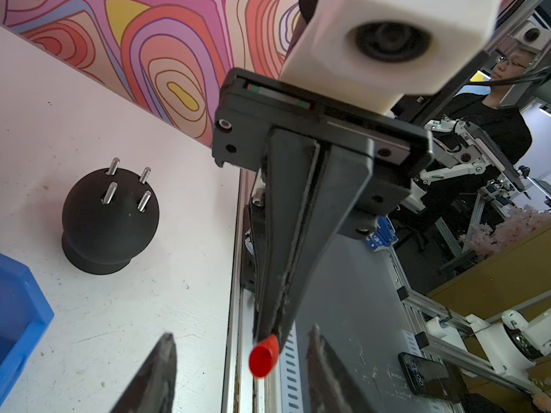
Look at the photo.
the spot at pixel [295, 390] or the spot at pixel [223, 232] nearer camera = spot at pixel [295, 390]
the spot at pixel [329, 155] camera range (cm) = 12
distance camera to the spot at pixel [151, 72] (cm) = 67
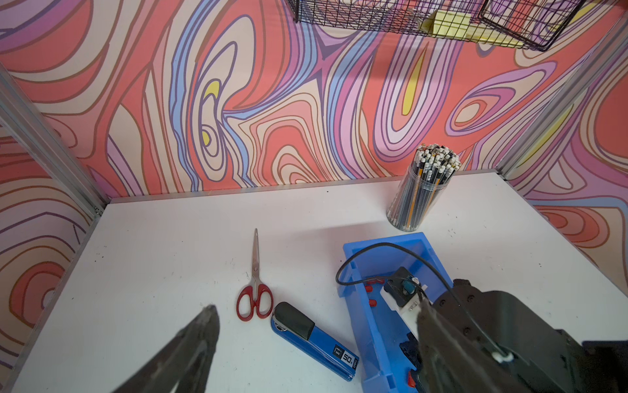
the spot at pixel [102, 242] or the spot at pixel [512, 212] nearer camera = spot at pixel [102, 242]
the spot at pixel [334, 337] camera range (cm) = 38
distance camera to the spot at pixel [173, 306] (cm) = 38
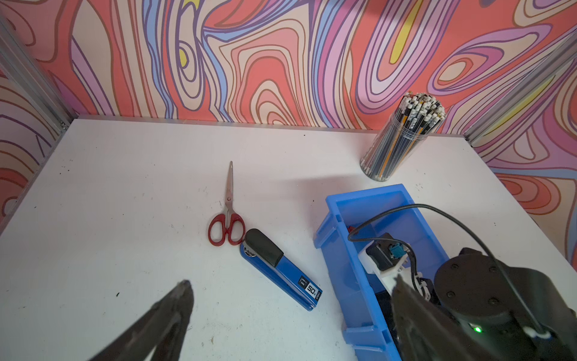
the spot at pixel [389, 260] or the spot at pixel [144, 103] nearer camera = spot at pixel [389, 260]
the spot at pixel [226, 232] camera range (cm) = 36
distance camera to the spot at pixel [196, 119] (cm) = 52
